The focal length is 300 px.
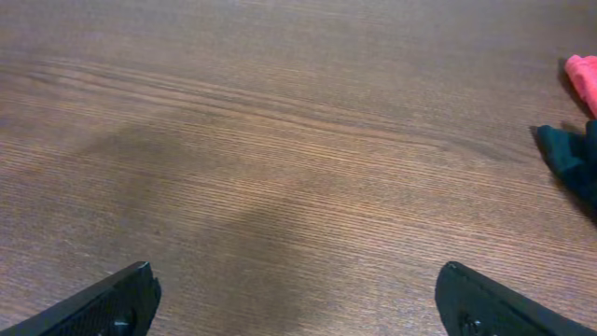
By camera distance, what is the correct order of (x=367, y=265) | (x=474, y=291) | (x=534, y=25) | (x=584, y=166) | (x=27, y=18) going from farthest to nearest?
(x=534, y=25) > (x=27, y=18) > (x=584, y=166) > (x=367, y=265) > (x=474, y=291)

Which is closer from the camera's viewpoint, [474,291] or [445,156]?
[474,291]

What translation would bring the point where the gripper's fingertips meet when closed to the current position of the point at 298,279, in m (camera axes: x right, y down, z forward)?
(0.002, 0.035, 0.093)

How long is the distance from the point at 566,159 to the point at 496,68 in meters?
0.117

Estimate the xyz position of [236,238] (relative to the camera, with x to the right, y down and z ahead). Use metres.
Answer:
(-0.039, 0.047, 0.201)

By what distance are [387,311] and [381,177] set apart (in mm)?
94

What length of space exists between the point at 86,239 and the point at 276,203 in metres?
0.126

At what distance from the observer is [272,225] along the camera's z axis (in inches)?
8.13

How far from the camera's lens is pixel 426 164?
0.787 feet

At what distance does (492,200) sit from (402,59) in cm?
16.6

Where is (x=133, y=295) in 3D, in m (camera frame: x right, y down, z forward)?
(-0.045, 0.035, 0.083)

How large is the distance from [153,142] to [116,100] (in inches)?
2.52

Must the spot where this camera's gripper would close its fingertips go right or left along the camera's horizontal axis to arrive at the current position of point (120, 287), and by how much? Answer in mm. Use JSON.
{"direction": "left", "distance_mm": 45}

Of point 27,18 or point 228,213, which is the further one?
point 27,18

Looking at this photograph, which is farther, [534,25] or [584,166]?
[534,25]

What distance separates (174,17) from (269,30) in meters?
0.109

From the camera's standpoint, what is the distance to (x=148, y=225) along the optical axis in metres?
0.203

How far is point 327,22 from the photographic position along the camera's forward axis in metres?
0.344

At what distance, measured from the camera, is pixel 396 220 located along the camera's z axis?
0.212 metres

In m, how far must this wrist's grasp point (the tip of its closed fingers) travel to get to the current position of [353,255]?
0.111

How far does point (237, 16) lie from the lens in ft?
1.127

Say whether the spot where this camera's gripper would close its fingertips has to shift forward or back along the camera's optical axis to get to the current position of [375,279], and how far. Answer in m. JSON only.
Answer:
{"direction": "forward", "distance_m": 0.094}

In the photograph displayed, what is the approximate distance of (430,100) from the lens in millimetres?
280

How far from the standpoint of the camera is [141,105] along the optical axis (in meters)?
0.262

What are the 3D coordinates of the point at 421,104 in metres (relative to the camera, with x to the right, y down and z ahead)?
(0.115, -0.058, 0.277)

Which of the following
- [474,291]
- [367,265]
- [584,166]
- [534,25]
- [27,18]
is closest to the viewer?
[474,291]

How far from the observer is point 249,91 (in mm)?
278
